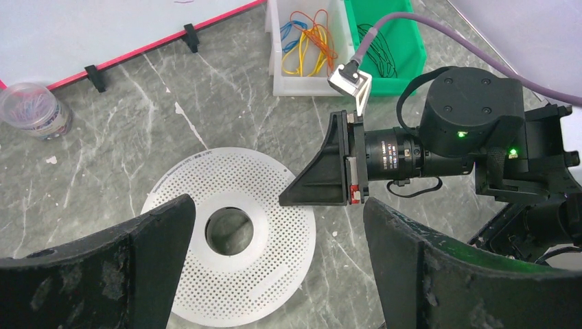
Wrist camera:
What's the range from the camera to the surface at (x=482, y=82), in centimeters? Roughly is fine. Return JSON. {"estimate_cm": 23}
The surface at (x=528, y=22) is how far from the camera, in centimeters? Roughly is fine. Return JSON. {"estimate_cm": 59}
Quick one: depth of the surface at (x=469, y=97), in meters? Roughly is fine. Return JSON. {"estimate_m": 0.23}
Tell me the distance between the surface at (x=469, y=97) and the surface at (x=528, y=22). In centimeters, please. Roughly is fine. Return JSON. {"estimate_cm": 54}
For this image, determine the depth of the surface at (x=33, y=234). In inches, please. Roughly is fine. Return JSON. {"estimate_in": 14}
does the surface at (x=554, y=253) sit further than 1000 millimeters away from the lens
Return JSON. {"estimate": false}
